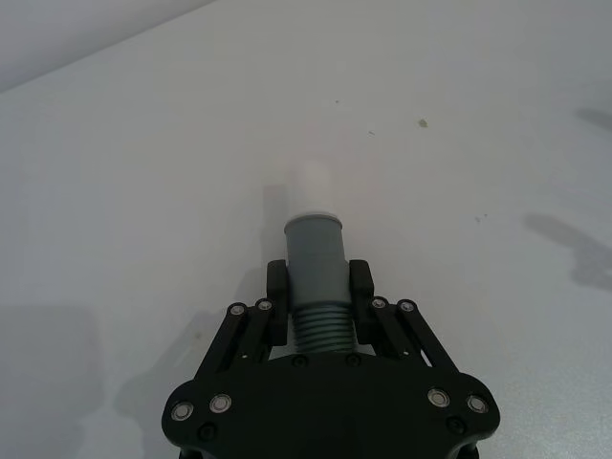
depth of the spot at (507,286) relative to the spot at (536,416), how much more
The spot at (507,286) is farther from the camera than the spot at (536,416) by 0.026 meters.
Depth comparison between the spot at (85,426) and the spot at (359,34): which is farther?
Depth comparison of the spot at (85,426) and the spot at (359,34): the farther is the spot at (359,34).
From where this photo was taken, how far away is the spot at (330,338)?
Relative to the camera, the spot at (330,338) sits at a depth of 0.151 meters.
